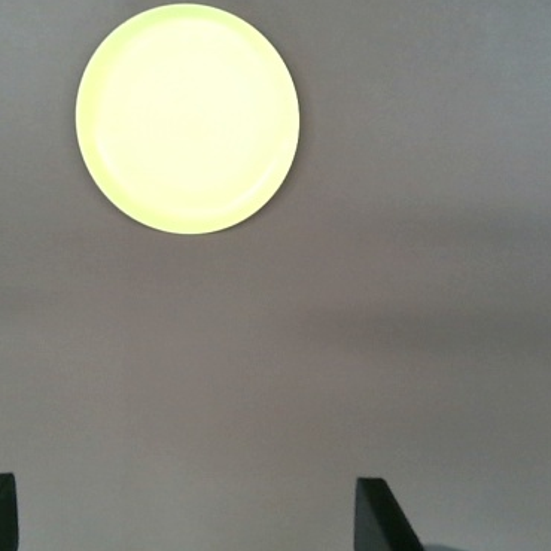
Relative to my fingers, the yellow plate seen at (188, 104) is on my left.
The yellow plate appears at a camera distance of 48.2 centimeters.
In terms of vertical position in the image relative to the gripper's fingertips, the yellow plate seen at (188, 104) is further up.
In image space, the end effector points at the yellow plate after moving up.
